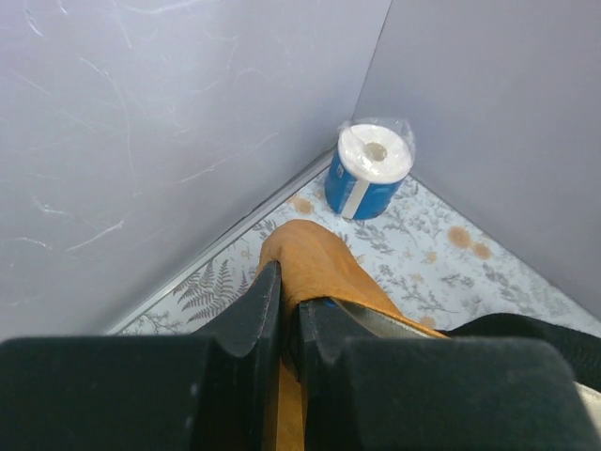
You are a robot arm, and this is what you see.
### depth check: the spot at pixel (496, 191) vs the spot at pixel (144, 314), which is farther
the spot at pixel (496, 191)

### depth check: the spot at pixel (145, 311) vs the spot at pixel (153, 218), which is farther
the spot at pixel (145, 311)

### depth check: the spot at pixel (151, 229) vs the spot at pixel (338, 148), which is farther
the spot at pixel (338, 148)

